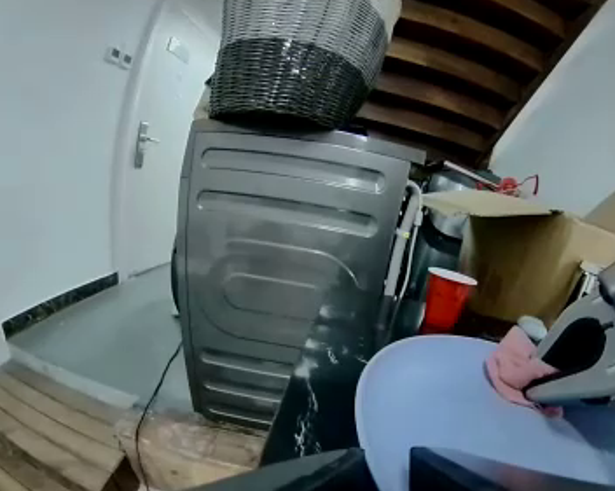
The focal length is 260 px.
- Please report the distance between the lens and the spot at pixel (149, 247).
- 2.24 m
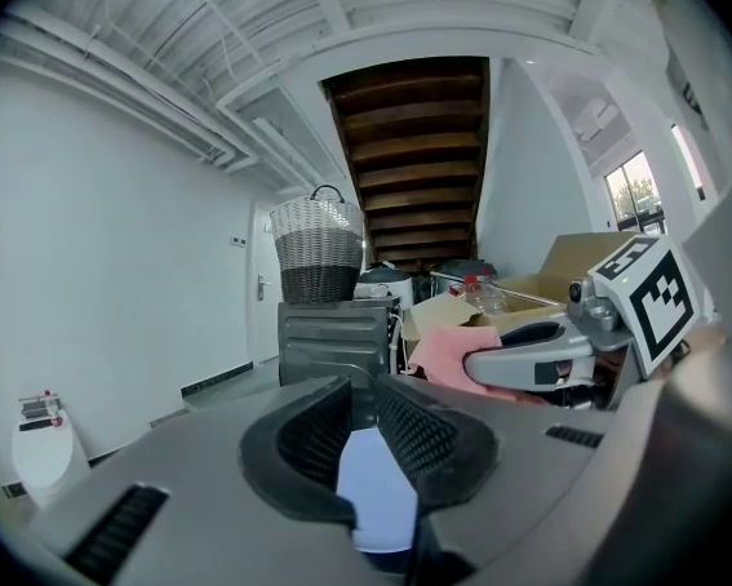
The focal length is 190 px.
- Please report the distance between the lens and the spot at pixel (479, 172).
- 1.53 m
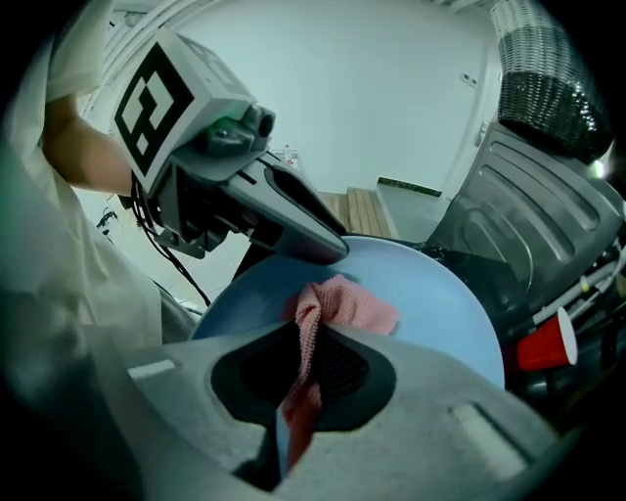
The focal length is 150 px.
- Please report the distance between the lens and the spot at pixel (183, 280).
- 1.11 m
